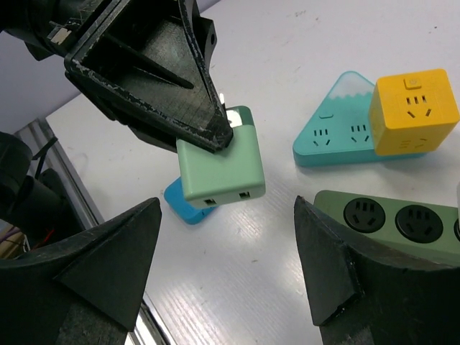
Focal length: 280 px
[request] If the yellow cube at 416,111 were nudged slightly to the right from the camera's view, would the yellow cube at 416,111 and the teal triangular socket block at 338,132 end up further apart or closer together?
[reply] further apart
[request] Would the yellow cube at 416,111 have to shift left in the image to move horizontally toward the teal triangular socket block at 338,132?
[reply] yes
